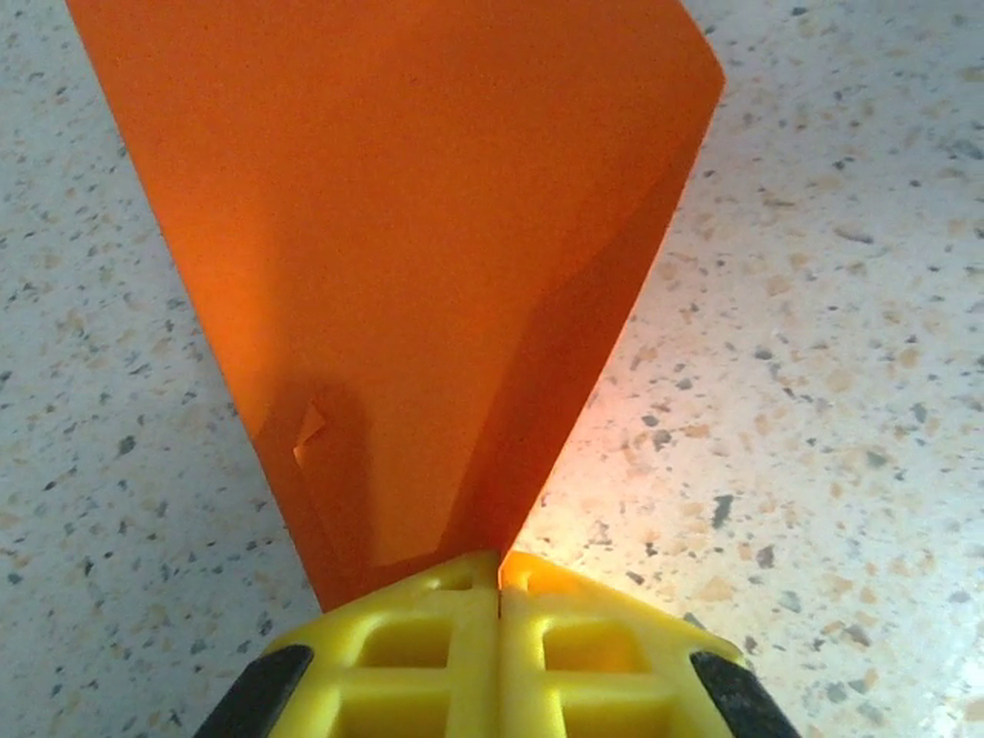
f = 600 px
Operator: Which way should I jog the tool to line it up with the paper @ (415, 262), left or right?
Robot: Left.
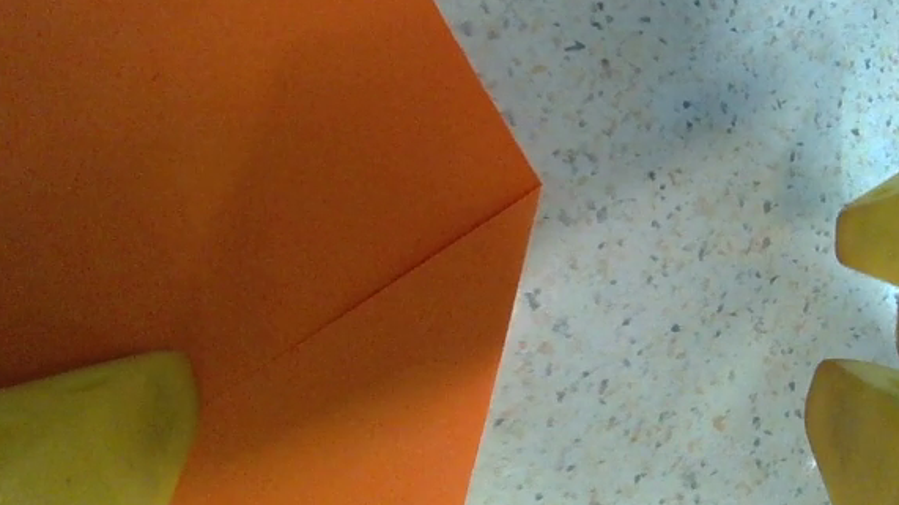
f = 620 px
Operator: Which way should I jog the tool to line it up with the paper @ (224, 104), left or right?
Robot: Left.
